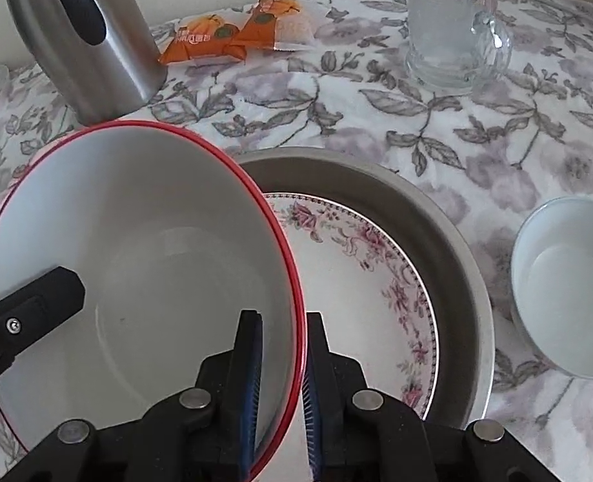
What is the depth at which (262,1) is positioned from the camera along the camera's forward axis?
1.334ft

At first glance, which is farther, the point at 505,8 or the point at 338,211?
the point at 505,8

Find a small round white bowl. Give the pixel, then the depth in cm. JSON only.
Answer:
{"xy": [587, 286], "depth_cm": 21.3}

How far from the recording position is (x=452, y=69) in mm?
314

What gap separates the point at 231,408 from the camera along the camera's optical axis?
3.06 inches

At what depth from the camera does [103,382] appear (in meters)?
0.138

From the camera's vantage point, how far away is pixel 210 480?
66 millimetres

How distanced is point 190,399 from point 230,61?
1.319 feet

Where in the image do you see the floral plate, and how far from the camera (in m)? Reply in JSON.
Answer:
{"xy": [364, 280], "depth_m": 0.220}

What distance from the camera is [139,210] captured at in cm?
13.9

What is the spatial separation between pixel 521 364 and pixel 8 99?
74.1 centimetres

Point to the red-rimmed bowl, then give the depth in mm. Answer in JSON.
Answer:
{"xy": [139, 267], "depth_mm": 151}

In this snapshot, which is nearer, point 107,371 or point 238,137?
point 107,371

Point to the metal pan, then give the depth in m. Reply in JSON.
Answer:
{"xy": [455, 301], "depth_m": 0.187}

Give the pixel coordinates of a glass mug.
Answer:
(452, 35)

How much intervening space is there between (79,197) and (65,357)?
63 mm

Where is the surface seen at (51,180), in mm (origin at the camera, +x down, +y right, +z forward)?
(-20, -82, 114)

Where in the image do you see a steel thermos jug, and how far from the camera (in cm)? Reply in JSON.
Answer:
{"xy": [80, 15], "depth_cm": 24.9}

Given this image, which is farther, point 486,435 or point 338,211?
point 338,211

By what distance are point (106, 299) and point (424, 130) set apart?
0.277 m

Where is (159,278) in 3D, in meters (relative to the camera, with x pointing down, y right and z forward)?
(0.015, -0.054, 0.150)

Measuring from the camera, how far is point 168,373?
0.142 m

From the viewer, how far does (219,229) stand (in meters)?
0.136
